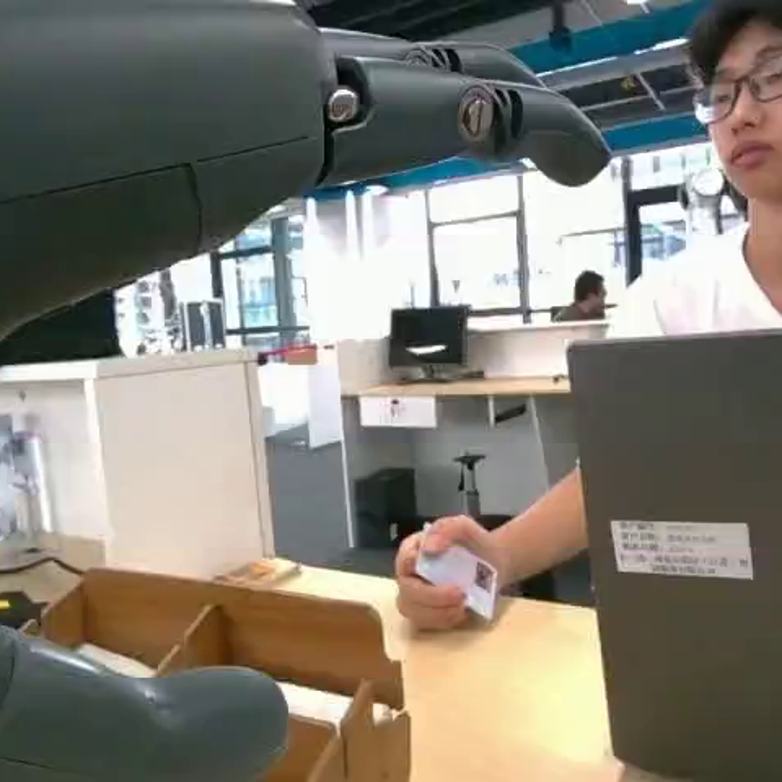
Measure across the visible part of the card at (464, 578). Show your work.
Actual size: about 6.8 cm
Edges: (433, 554), (495, 602)
Apparent size = sqrt((495 - 433)^2 + (602 - 554)^2) = 78 px
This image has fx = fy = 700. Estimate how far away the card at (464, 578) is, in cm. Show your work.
Depth = focal length * actual size / apparent size = 700 * 6.8 / 78 = 61.0 cm
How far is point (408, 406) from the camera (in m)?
2.65
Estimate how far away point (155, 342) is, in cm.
69.4
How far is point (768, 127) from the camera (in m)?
0.62
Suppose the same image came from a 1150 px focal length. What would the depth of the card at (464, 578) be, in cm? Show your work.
Depth = focal length * actual size / apparent size = 1150 * 6.8 / 78 = 100.3 cm
